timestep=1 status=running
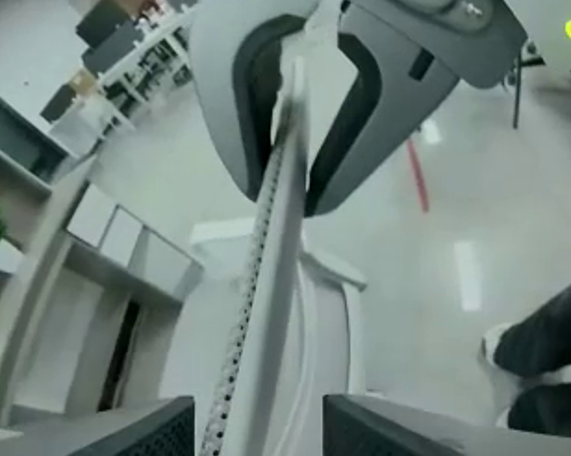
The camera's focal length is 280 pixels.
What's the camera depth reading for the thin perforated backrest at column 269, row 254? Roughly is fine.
0.11 m
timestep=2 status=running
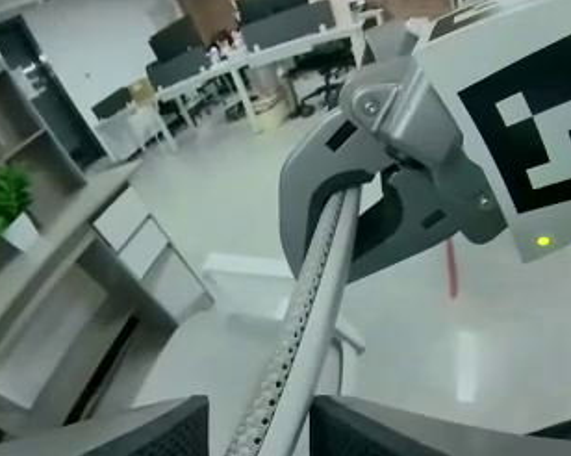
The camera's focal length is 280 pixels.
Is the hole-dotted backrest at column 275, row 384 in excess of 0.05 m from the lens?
yep
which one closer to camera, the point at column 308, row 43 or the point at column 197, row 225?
the point at column 197, row 225
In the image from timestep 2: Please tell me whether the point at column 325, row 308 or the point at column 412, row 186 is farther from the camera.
the point at column 412, row 186
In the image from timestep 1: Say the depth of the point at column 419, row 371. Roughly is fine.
0.72 m
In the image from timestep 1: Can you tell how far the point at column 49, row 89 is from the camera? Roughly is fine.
3.08 m
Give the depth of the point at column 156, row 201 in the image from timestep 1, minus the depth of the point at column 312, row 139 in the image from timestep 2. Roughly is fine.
1.80 m
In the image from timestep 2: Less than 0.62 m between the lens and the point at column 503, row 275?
nope
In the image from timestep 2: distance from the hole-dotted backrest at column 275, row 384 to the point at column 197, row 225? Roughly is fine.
1.90 m
